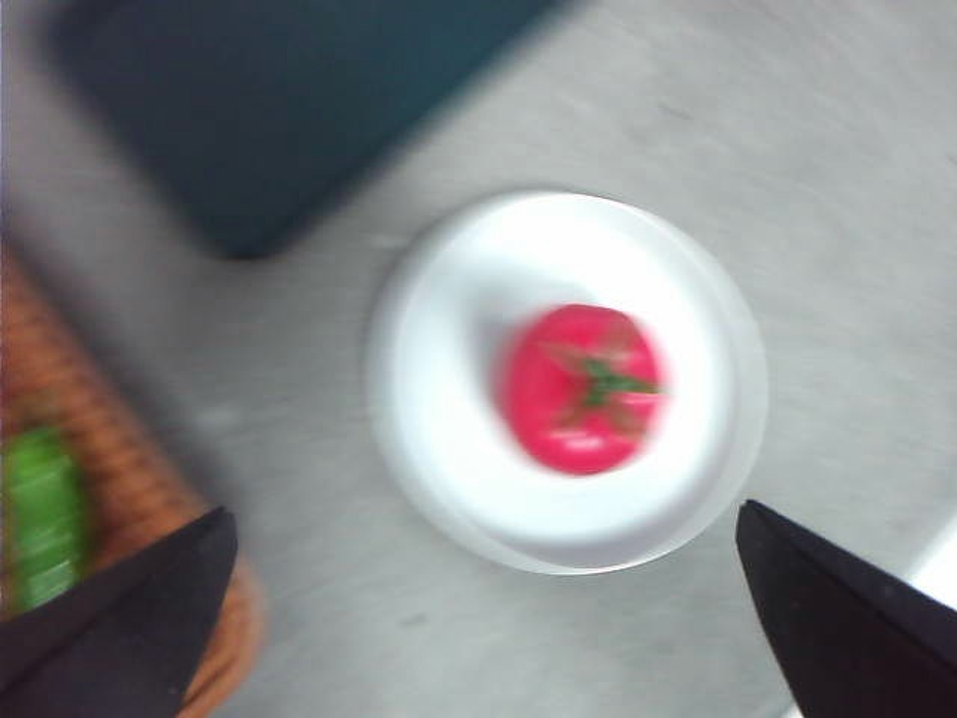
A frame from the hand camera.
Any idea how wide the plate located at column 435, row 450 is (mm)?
206 mm
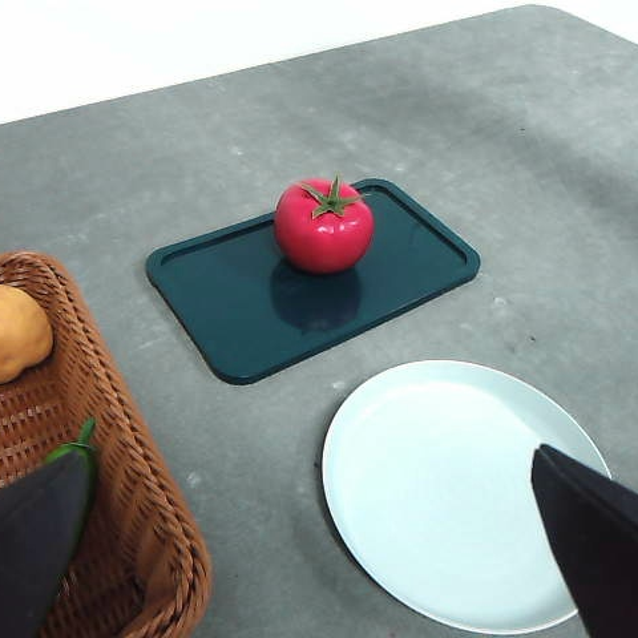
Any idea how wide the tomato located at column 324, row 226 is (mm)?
83 mm
